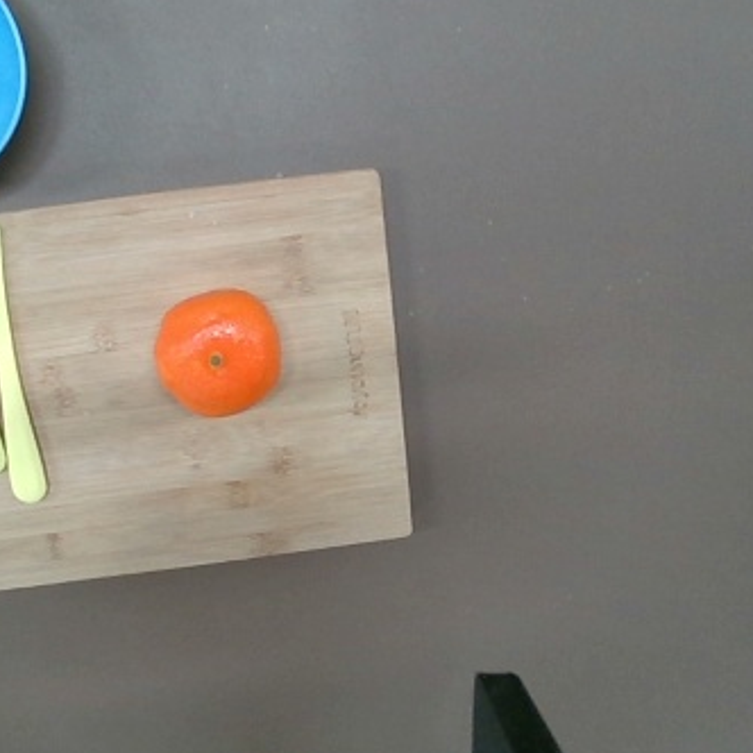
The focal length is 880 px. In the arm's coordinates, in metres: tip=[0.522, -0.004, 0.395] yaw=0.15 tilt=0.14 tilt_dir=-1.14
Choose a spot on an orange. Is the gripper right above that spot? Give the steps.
Orange: at (216, 345)
Spot straight below the gripper: (229, 339)
Offset right in the picture ≈ -0.008 m
Offset up in the picture ≈ -0.004 m
Picture right, in the arm's axes = (cos(yaw), sin(yaw)) = (cos(0.15), sin(0.15)) = (0.989, 0.149)
Picture up, in the arm's axes = (-sin(yaw), cos(yaw)) = (-0.149, 0.989)
Move = offset right × picture right + offset up × picture up = -0.008 × (0.989, 0.149) + (-0.004) × (-0.149, 0.989) = (-0.007, -0.005) m
Target = tip + move = (0.522, -0.004) + (-0.007, -0.005) = (0.515, -0.009) m
Length of the move = √((-0.007)² + (-0.005)²) = 0.009 m
Lined up (within 0.02 m)? 0.009 < 0.02, so yes
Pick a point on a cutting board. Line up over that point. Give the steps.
Cutting board: at (157, 486)
Spot straight below the gripper: (229, 339)
Offset right in the picture ≈ -0.049 m
Offset up in the picture ≈ -0.105 m
Picture right, in the arm's axes = (cos(yaw), sin(yaw)) = (cos(0.15), sin(0.15)) = (0.989, 0.149)
Picture up, in the arm's axes = (-sin(yaw), cos(yaw)) = (-0.149, 0.989)
Move = offset right × picture right + offset up × picture up = -0.049 × (0.989, 0.149) + (-0.105) × (-0.149, 0.989) = (-0.033, -0.111) m
Target = tip + move = (0.522, -0.004) + (-0.033, -0.111) = (0.489, -0.115) m
Length of the move = √((-0.033)² + (-0.111)²) = 0.116 m
Lined up to begin with (within 0.02 m)? 0.116 ≥ 0.02, so no
